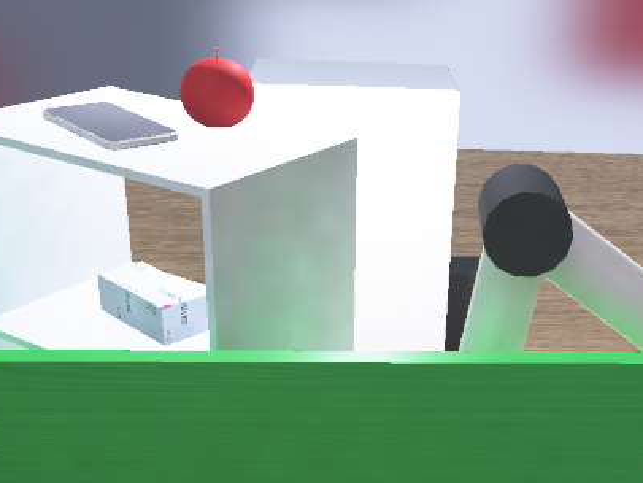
For the spot at (426, 251) versus the phone at (110, 126), closer to the camera is the phone at (110, 126).
The Euclidean distance from the phone at (110, 126) to the spot at (32, 150) measures 71 millimetres.
Seen from the camera, the spot at (67, 297) lies at a depth of 1079 millimetres.
The distance from the camera to the spot at (361, 343) comes out to 2851 millimetres.
The spot at (32, 150) lies at roughly 885 millimetres from the camera.
The spot at (518, 232) sits 791 millimetres from the camera.
The straight-line distance between the spot at (105, 291) and the spot at (426, 251) is 1789 millimetres.
